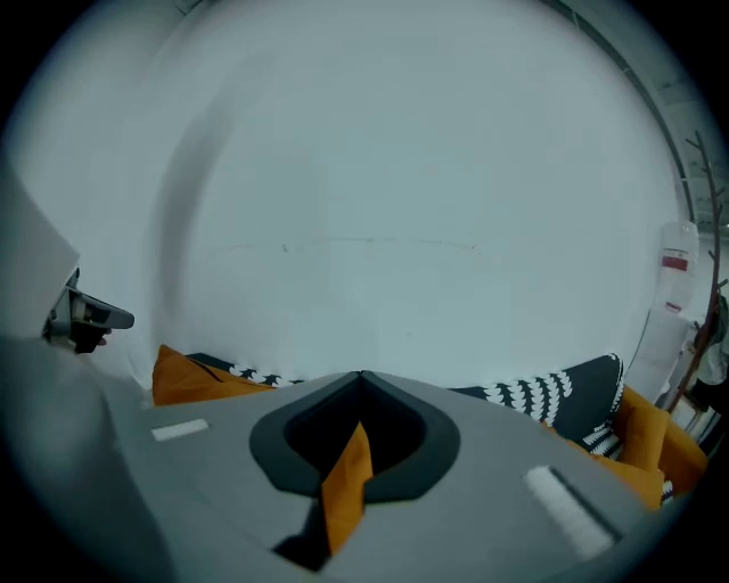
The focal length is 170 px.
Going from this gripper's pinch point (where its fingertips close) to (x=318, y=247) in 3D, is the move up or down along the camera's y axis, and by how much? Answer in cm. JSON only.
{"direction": "up", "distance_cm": 12.5}

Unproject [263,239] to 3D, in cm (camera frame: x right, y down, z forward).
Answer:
(-18.6, -9.4, 28.6)

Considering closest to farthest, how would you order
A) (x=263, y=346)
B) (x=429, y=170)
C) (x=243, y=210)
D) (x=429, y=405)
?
(x=429, y=405)
(x=429, y=170)
(x=243, y=210)
(x=263, y=346)

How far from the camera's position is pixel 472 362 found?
0.31 meters

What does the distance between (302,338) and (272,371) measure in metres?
0.13

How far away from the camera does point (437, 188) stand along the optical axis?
0.24 metres

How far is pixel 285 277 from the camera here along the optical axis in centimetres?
29.8

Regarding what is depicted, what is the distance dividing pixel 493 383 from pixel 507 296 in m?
0.20

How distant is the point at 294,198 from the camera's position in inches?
10.45

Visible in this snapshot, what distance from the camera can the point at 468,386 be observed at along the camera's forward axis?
0.32m

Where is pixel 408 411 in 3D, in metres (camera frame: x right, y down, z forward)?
(0.019, 0.054, 0.066)

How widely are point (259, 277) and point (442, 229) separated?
34.2 cm

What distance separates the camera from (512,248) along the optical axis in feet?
0.83

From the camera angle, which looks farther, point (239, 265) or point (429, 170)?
point (239, 265)

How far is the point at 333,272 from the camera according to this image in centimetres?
28.9

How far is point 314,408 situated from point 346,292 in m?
0.23

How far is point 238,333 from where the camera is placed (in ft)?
1.10

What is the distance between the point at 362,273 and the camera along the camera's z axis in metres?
0.29

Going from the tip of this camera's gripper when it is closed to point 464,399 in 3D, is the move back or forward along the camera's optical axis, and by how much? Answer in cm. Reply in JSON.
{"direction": "back", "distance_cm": 4.0}

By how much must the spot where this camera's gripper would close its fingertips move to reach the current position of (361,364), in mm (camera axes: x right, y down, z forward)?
(2, 95, 218)

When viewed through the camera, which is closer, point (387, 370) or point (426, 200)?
point (426, 200)

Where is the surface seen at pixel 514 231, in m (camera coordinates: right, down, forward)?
(0.273, -0.106, 0.246)

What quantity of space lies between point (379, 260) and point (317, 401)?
0.24 meters

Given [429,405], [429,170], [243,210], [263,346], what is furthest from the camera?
[263,346]

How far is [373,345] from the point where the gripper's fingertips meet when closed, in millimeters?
214

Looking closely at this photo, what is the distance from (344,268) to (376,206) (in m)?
0.11

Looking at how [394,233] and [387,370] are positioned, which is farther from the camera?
[387,370]
